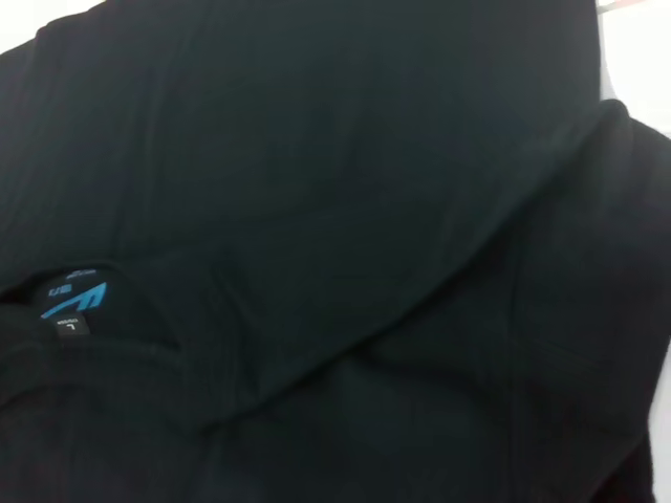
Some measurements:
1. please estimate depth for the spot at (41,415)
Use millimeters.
334 millimeters
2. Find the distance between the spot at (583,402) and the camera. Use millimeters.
208 millimeters
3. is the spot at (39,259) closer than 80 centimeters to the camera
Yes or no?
yes
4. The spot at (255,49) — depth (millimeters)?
382 millimeters
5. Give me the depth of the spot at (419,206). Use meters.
0.272 meters
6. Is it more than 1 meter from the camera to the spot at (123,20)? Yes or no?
no
